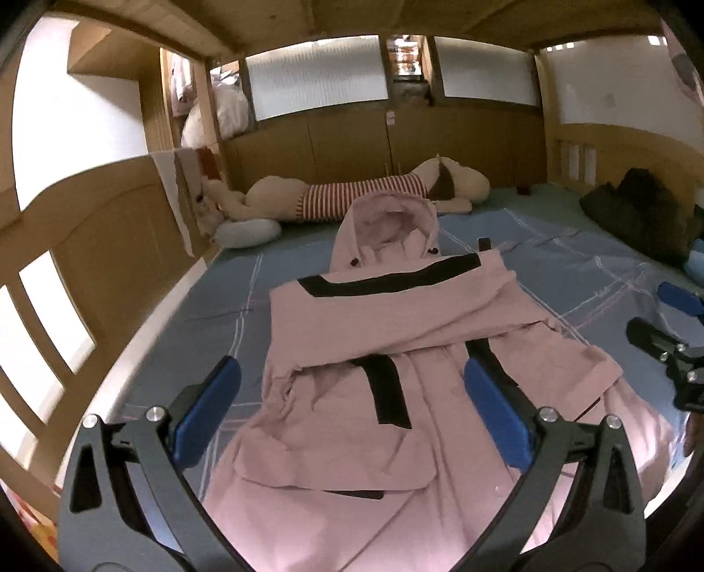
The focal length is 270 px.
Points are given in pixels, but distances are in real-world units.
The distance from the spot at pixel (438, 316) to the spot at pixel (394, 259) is 0.240 m.
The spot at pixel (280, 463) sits 0.220 m from the camera.
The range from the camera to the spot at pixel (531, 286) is 0.506 m.
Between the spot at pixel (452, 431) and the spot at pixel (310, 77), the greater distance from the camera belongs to the spot at pixel (310, 77).
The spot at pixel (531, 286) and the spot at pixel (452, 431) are 0.412 m apart.
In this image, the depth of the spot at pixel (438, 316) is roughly 0.394 m.
